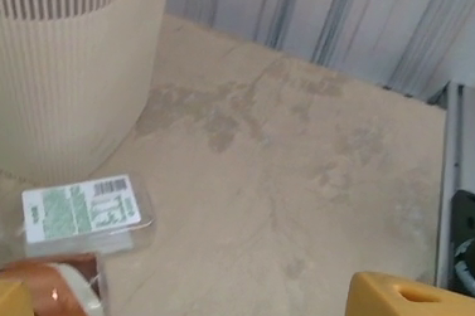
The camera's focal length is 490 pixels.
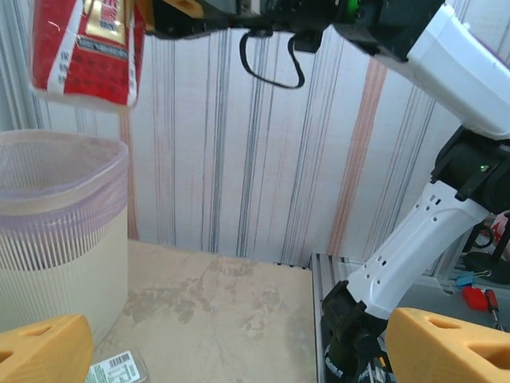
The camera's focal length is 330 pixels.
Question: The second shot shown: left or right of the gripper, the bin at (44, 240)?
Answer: left

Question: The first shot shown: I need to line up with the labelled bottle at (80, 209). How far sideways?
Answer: 88 millimeters left

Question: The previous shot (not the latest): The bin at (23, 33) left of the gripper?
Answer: yes

